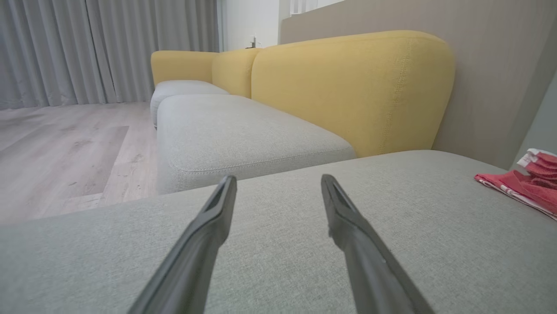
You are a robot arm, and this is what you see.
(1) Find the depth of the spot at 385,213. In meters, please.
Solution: 0.260 m
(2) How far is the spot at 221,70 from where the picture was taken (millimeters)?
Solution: 2080 mm
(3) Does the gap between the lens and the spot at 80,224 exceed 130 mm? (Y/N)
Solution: Y
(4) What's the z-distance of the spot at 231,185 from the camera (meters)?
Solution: 0.095 m
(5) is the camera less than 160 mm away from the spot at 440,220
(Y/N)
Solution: N
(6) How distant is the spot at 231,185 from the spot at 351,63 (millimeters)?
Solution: 759 mm
